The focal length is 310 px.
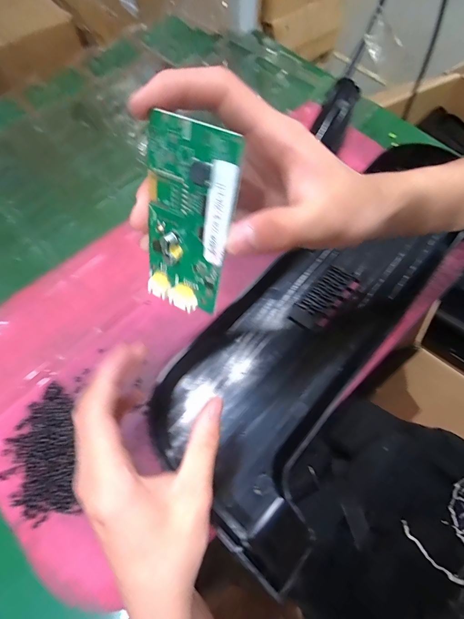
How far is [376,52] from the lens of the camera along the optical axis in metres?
0.36

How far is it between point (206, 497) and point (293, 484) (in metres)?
0.30

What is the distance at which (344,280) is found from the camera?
36.7cm

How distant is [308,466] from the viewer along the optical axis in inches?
17.78

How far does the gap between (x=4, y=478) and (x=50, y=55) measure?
5.371ft

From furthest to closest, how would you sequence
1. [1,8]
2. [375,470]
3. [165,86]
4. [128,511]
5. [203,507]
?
[1,8], [375,470], [203,507], [128,511], [165,86]

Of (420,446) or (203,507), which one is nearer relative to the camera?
(203,507)

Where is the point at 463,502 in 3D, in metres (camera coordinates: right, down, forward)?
(0.203, 0.169, 0.274)

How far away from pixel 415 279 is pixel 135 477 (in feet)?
1.19

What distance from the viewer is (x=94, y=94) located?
53.9cm

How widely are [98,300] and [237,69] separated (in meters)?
0.48

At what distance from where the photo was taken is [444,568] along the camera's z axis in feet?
0.93

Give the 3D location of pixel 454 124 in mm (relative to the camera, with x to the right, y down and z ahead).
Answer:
(1009, -838, 1416)

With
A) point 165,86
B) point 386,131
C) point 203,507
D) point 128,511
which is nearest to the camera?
point 165,86

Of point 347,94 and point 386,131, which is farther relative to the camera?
point 386,131

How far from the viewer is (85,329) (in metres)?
0.35

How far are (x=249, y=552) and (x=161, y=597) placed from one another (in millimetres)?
118

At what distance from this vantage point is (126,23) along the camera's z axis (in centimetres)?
114.4

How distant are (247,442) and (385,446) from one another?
0.26m

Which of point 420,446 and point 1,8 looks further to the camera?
point 1,8

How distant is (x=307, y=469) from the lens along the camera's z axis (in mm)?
448

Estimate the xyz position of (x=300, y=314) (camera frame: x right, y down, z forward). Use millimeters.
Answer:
(76, 5, 350)

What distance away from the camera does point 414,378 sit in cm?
60.1
